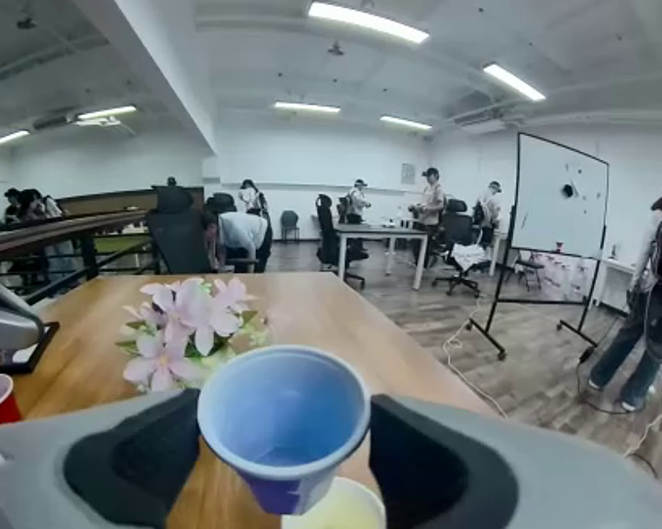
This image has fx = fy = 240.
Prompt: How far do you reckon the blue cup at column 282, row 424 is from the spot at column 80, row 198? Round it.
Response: The direct distance between the blue cup at column 282, row 424 and the spot at column 80, row 198 works out to 689 centimeters.

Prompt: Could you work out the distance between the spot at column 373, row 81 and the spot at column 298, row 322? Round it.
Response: Straight-line distance, the spot at column 373, row 81 to the spot at column 298, row 322: 528 centimeters.

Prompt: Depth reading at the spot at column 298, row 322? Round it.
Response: The spot at column 298, row 322 lies at roughly 58 centimeters from the camera.

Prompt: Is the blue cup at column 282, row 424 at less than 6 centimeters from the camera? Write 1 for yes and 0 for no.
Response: 0

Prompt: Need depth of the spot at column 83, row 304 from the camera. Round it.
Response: The range from the camera to the spot at column 83, row 304 is 48 centimeters.

